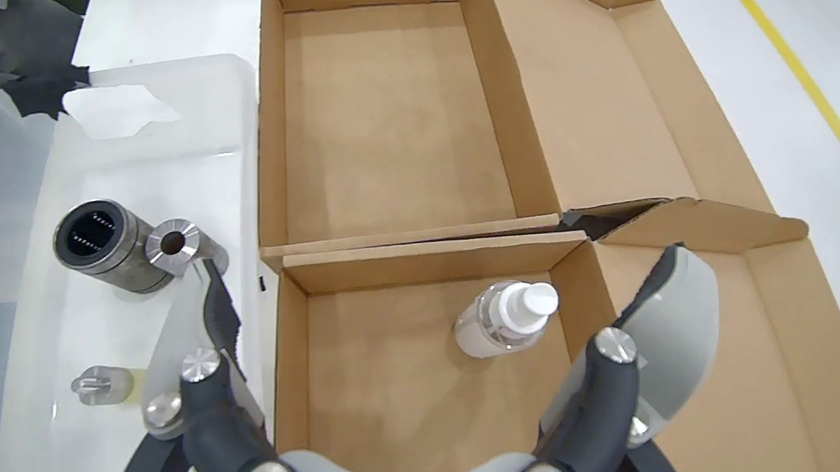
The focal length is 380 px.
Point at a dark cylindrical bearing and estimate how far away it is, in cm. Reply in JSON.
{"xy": [114, 257], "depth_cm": 24.5}
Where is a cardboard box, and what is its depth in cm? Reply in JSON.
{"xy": [778, 447], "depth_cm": 26.6}
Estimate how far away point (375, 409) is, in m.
0.278
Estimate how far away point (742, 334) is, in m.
0.297
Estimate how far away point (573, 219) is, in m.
0.266
